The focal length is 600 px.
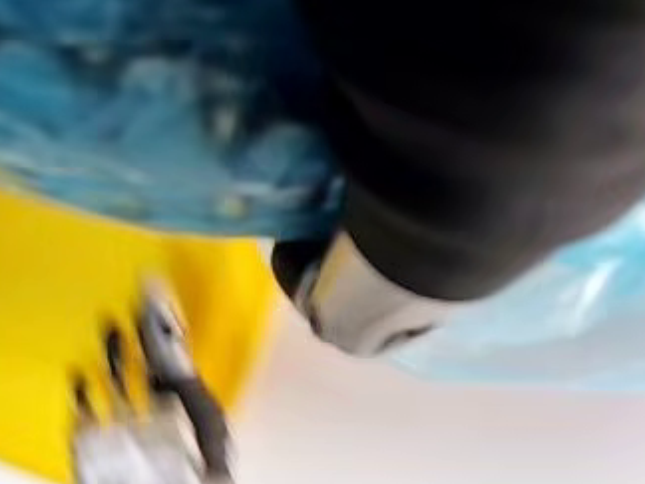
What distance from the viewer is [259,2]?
0.242ft

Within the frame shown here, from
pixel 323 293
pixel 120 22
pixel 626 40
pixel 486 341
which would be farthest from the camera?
pixel 486 341

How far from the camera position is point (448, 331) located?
0.185 meters

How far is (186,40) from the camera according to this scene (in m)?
0.076

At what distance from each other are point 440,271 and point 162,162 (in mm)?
41

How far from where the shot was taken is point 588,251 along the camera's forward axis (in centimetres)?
16.2

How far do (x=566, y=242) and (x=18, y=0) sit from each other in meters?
0.071

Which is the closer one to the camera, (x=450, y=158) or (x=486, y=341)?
(x=450, y=158)

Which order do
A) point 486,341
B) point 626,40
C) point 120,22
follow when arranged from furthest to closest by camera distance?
point 486,341 → point 120,22 → point 626,40

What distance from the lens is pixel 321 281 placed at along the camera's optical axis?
0.096 meters

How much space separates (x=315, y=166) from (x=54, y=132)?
37mm

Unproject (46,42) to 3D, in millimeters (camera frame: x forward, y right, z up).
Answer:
(75, -35, 26)

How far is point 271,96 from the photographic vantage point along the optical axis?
80mm

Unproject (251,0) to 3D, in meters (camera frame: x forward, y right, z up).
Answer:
(0.074, -0.009, 0.029)

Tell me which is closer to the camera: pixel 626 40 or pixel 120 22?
pixel 626 40

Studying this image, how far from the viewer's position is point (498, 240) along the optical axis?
0.230 feet

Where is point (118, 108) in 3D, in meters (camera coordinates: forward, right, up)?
(0.079, -0.027, 0.018)

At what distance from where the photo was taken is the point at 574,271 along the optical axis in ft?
0.546

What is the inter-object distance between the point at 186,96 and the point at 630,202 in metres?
0.054

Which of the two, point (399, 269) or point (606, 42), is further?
point (399, 269)

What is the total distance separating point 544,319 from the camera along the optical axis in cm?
18.5

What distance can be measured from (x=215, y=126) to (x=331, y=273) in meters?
0.028

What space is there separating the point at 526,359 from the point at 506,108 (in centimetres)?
17.4
